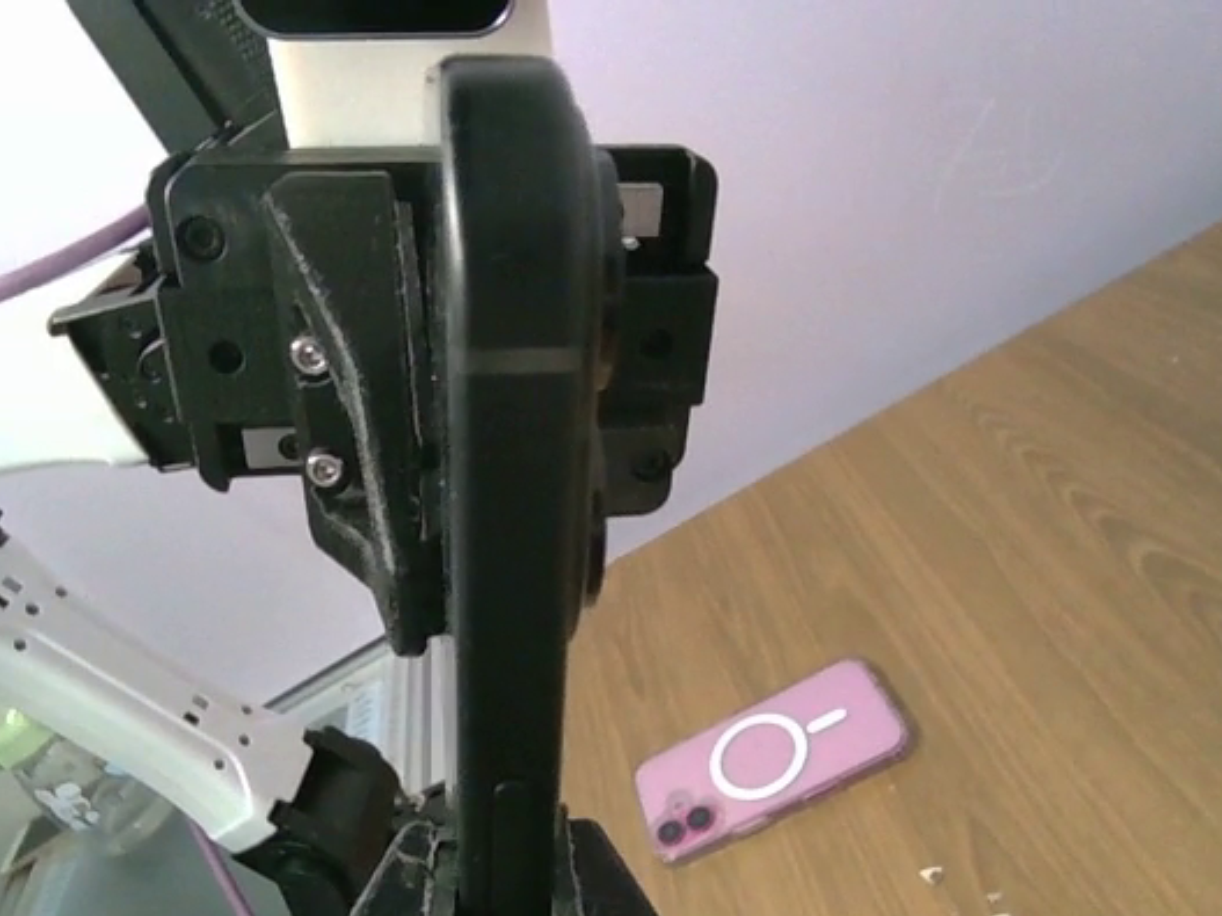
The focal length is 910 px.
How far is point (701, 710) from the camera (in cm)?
56.2
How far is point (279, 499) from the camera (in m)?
0.756
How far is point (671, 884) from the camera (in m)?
0.486
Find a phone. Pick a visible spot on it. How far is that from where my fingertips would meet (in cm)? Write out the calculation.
Where the fingertips would meet: pixel (504, 872), depth ≈ 9.6 cm
Phone: pixel (824, 731), depth ≈ 48.7 cm
Forward = object depth - fingertip depth = 48.7 - 9.6 = 39.1 cm
Right of the fingertips ≈ 17.4 cm
Down from the fingertips ≈ 5.9 cm
Distance = √(forward² + right² + down²) = √(39.1² + 17.4² + 5.9²) = 43.2 cm
